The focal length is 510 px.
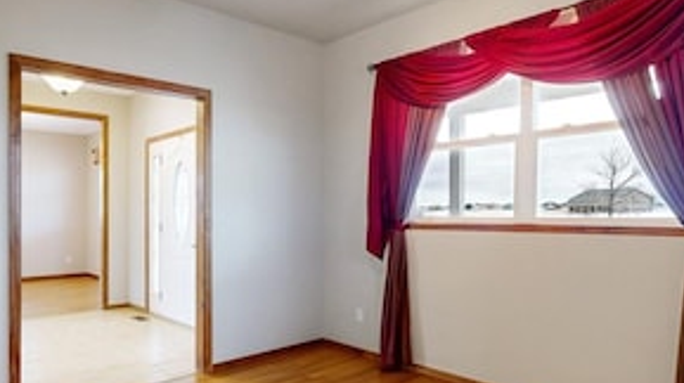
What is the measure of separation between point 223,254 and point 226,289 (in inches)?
10.8

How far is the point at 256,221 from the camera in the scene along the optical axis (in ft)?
13.4

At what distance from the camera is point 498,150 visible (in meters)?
3.56

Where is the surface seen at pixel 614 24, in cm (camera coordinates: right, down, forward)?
(137, -85, 291)

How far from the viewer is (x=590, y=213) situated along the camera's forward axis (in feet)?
10.2

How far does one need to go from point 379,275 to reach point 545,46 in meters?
1.99

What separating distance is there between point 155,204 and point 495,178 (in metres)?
3.77

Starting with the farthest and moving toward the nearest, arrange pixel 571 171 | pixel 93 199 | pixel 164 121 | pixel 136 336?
pixel 93 199 > pixel 164 121 > pixel 136 336 > pixel 571 171

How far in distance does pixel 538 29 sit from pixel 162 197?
4030 millimetres

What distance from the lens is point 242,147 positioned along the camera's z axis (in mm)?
3999

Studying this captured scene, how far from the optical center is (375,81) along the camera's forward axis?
418cm

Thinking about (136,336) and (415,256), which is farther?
(136,336)

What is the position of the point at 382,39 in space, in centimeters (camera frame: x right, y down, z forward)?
(26, -117, 416)

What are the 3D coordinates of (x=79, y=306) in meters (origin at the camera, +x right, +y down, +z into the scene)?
(-3.32, 1.44, 5.98)

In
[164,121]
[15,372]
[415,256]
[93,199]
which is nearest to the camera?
[15,372]

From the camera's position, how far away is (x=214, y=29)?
3824 millimetres

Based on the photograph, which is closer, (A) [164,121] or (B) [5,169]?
(B) [5,169]

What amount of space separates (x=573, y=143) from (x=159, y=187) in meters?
4.15

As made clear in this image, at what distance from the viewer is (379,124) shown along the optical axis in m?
4.03

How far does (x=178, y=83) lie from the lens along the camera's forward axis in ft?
11.7

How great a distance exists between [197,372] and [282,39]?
2750 mm

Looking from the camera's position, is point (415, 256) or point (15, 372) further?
point (415, 256)

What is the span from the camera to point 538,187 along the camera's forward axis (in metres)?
3.33
